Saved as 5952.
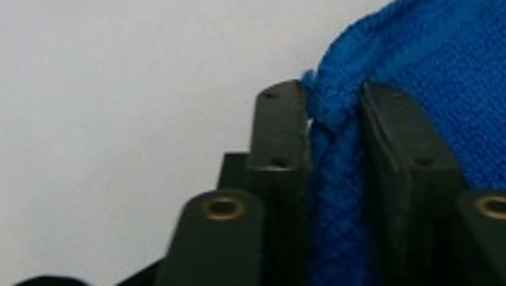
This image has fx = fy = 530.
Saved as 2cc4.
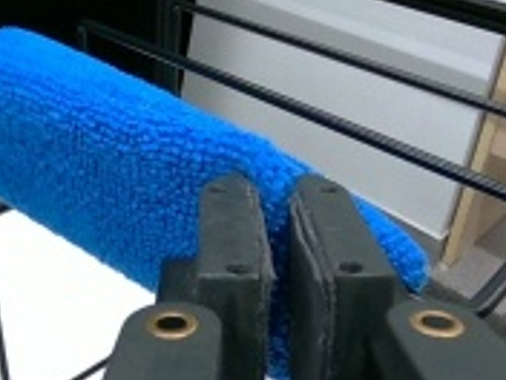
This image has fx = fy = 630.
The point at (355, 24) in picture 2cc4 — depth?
148.8 centimetres

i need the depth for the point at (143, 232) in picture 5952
13.9 centimetres

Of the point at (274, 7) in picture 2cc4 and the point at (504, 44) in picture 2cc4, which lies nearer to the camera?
the point at (504, 44) in picture 2cc4

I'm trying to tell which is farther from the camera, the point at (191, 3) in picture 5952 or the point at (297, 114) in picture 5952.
the point at (191, 3) in picture 5952

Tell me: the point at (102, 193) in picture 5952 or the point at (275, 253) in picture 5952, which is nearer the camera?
the point at (275, 253) in picture 5952

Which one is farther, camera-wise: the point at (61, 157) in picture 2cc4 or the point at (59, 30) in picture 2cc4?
the point at (59, 30) in picture 2cc4

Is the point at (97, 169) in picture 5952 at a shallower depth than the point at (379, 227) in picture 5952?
no

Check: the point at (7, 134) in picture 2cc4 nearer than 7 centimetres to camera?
no

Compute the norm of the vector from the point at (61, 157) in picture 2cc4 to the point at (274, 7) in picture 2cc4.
155.2 centimetres

